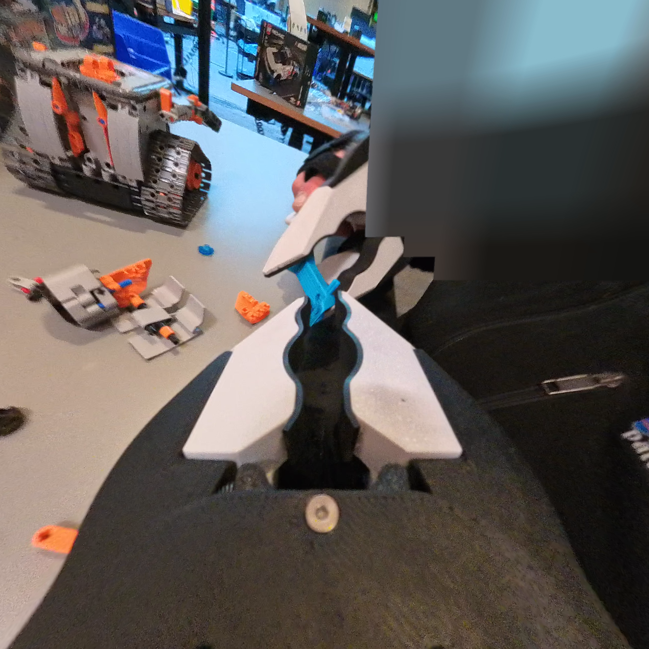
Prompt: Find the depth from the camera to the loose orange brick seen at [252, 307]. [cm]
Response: About 26.6 cm.

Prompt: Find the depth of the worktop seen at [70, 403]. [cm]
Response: About 16.6 cm.

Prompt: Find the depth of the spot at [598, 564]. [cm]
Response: About 11.1 cm.

